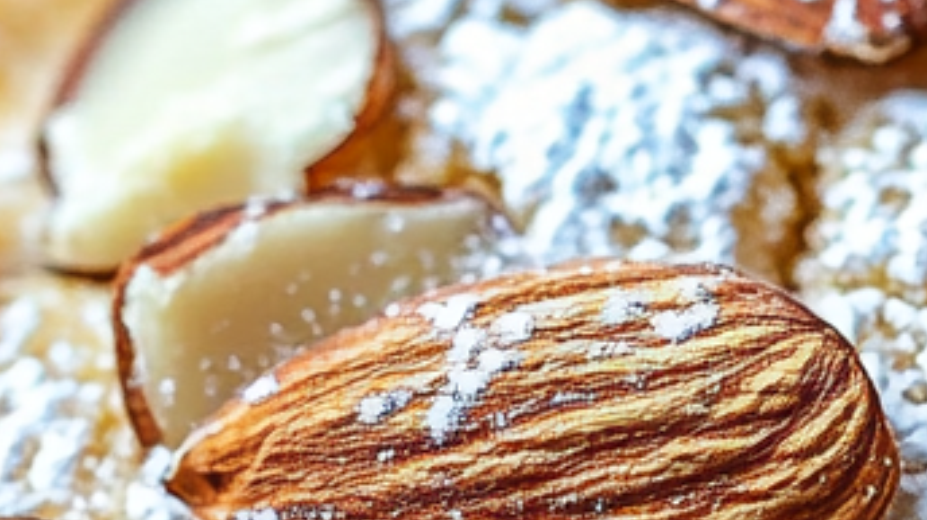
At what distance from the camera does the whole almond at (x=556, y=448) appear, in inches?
7.0 inches

